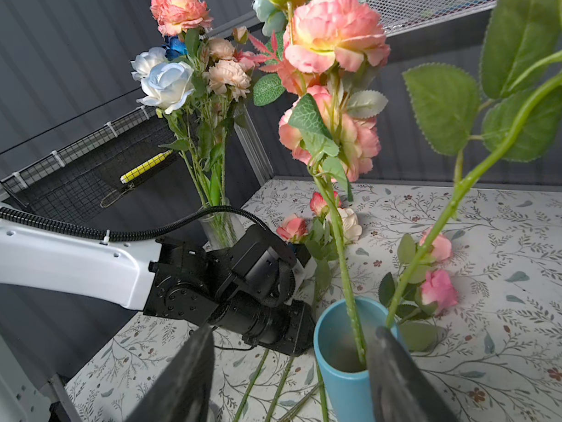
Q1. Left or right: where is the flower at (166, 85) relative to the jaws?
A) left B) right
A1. A) left

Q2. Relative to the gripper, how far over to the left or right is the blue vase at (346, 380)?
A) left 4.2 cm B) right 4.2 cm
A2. B) right 4.2 cm

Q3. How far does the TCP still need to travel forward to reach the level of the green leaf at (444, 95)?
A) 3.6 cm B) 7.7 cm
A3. B) 7.7 cm

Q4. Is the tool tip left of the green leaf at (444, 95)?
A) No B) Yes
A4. B) Yes

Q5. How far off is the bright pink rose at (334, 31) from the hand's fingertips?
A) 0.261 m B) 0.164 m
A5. B) 0.164 m

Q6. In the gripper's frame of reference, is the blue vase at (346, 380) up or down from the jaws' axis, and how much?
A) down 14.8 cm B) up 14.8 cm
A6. A) down 14.8 cm

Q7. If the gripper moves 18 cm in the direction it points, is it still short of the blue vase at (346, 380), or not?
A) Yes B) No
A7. B) No

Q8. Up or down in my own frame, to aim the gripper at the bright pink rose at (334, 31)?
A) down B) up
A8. B) up

